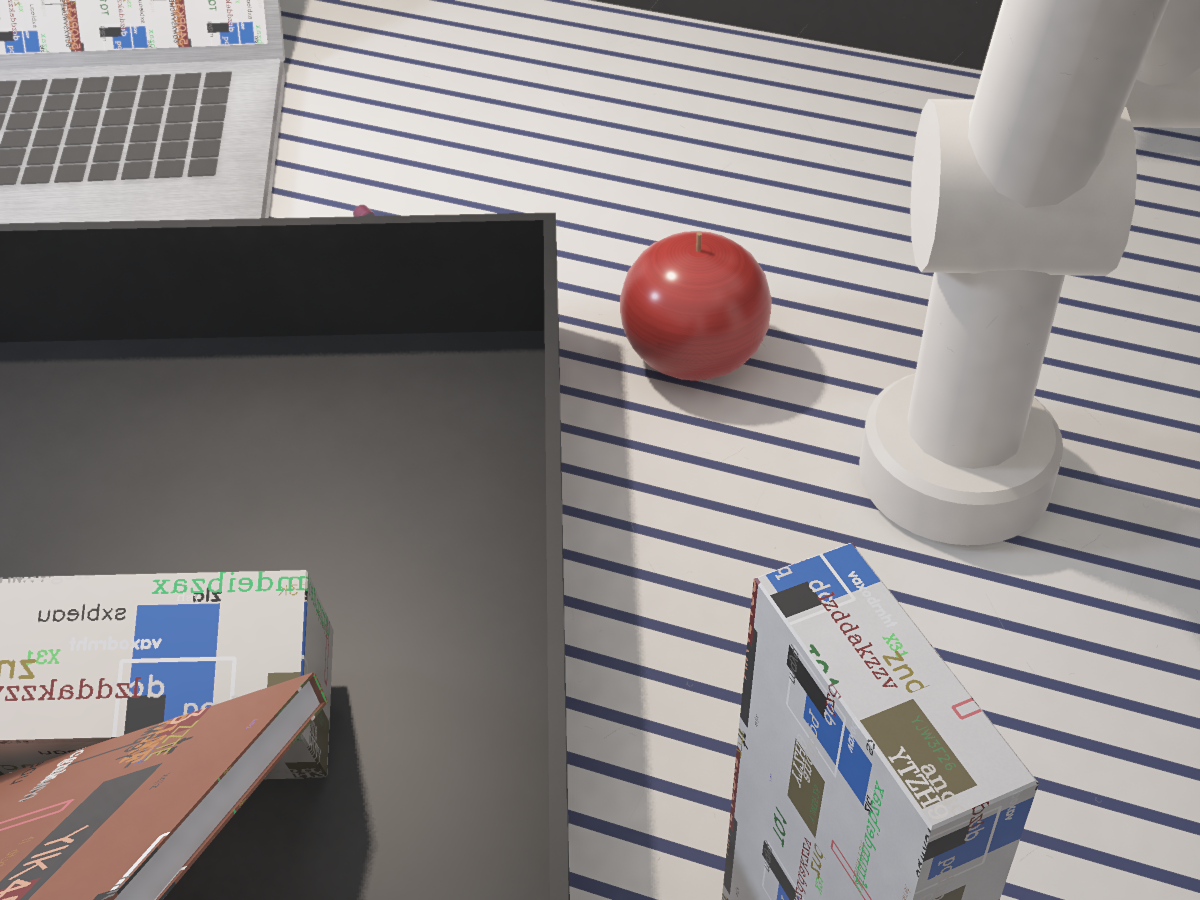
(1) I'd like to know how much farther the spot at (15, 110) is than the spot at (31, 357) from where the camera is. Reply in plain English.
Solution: Relative to the camera, the spot at (15, 110) is deeper than the spot at (31, 357) by 146 mm.
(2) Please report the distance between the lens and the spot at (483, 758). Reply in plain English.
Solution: Measured from the camera, the spot at (483, 758) is 660 mm away.
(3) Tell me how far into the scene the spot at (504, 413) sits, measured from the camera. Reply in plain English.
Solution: Along the camera's viewing axis, the spot at (504, 413) is 806 mm out.
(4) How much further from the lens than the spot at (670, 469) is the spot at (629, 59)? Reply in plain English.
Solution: Compared with the spot at (670, 469), the spot at (629, 59) is farther from the lens by 264 mm.
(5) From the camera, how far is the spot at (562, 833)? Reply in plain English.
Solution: In this image, the depth of the spot at (562, 833) is roughly 553 mm.
